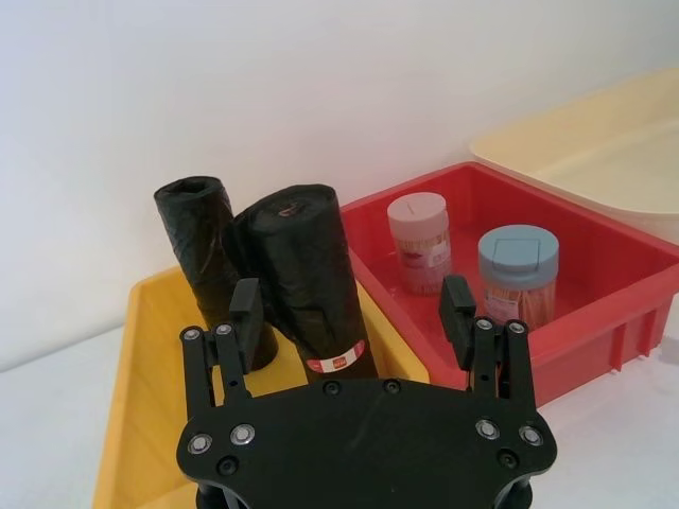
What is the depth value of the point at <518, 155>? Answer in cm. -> Estimated at 52.2 cm.
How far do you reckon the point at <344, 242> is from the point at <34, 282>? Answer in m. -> approx 0.354 m
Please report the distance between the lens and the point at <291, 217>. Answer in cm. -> 19.7 cm, roughly.
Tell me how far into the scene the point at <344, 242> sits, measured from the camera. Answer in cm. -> Depth: 21.8 cm.
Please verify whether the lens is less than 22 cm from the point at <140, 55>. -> no
